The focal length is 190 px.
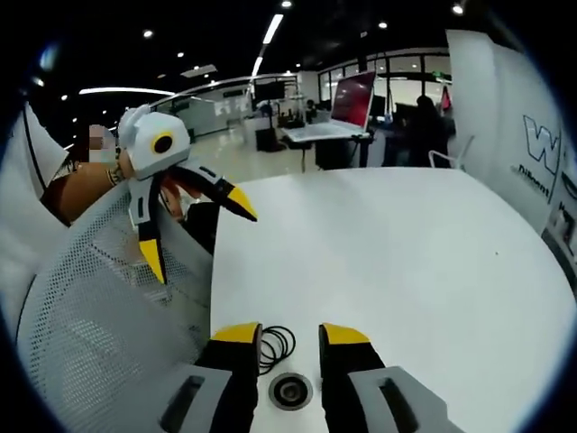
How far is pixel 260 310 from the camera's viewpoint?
225mm

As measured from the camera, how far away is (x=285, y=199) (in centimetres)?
44.1

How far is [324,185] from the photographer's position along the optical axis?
49.6 cm

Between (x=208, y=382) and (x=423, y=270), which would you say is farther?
(x=423, y=270)

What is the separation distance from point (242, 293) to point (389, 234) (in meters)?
0.279

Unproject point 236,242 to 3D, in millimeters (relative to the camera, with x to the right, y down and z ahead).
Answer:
(-97, 23, 331)

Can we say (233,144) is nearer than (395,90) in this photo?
No

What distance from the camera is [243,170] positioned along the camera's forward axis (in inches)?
102.48

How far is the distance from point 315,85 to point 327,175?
4.951 metres

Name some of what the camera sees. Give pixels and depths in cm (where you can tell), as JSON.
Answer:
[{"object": "rings", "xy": [275, 346]}, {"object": "wheel", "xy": [290, 391], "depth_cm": 13.2}, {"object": "red laptop", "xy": [347, 99], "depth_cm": 60.3}]

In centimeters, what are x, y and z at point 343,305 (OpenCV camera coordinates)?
(6.8, 9.8, 22.5)

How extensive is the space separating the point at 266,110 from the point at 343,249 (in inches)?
142.15

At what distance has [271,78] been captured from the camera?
3.802m

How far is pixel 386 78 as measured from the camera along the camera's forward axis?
2.422 m

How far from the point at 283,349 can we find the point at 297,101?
443.3 cm

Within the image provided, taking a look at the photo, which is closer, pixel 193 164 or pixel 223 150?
pixel 193 164

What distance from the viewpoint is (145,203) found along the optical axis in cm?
16.6

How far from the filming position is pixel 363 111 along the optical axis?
51.1 centimetres
